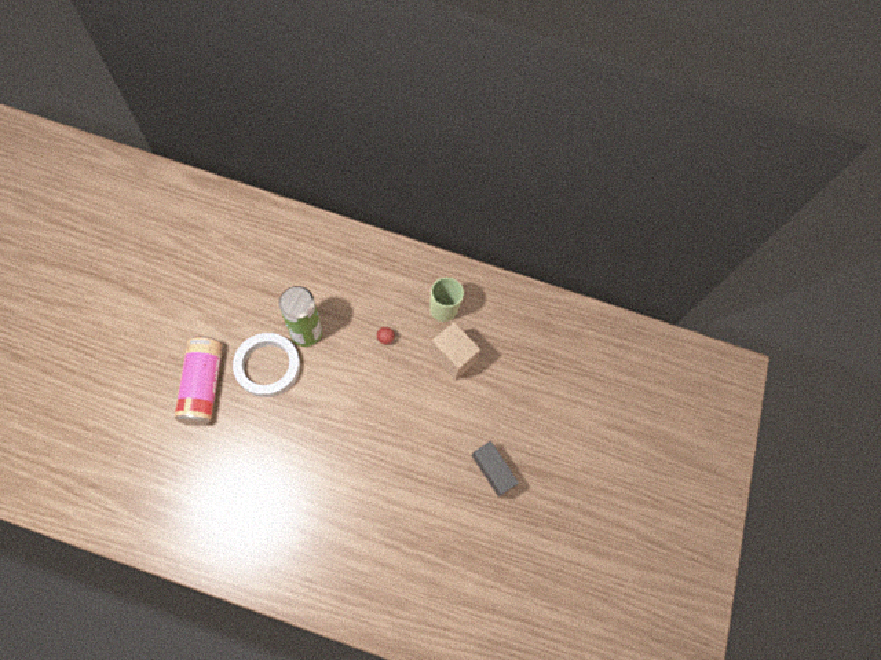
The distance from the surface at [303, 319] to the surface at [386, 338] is 0.154 m.
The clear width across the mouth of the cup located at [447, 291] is 0.050 m.
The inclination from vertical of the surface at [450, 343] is 90 degrees.
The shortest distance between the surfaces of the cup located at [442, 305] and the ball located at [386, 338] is 0.074 m.
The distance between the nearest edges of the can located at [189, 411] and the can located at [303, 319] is 0.107 m.
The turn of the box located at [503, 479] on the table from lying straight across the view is 57 degrees.
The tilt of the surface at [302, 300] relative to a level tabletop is 1 degree.
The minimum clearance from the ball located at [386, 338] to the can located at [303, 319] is 0.091 m.
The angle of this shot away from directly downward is 22 degrees.
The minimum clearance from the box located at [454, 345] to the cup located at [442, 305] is 0.024 m.
